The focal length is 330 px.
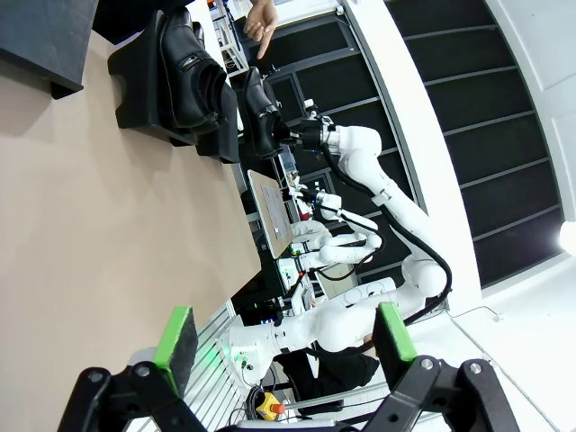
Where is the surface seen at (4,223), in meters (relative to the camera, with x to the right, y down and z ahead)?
(-0.281, 0.002, 0.238)

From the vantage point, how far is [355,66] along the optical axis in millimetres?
4934

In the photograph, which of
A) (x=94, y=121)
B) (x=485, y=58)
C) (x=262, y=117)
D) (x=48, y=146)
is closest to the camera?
(x=48, y=146)

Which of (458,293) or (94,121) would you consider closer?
(94,121)

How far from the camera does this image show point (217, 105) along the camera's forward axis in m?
0.63

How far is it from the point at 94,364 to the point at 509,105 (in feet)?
19.23

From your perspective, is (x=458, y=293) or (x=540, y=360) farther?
(x=458, y=293)

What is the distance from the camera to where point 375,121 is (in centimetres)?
492.5

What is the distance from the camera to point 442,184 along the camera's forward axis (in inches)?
172.58

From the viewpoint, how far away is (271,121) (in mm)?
905

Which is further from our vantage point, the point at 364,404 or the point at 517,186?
the point at 517,186

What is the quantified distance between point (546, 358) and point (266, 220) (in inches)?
129.23

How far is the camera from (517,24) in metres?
3.59

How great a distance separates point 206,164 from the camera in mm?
933

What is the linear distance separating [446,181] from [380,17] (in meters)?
2.90

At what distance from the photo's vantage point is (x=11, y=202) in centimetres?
25.1

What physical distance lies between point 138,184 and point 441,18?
5.85 meters

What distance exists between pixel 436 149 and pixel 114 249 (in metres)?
4.80

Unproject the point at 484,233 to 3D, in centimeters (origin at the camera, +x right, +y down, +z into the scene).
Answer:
(304.1, 18.8, 438.3)

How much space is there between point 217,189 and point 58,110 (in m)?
0.62

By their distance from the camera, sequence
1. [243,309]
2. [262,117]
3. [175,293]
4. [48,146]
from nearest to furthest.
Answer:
[48,146]
[175,293]
[262,117]
[243,309]

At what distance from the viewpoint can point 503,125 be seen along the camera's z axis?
13.964ft

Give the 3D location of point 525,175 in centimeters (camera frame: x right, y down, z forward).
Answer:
(383.6, -73.0, 423.4)
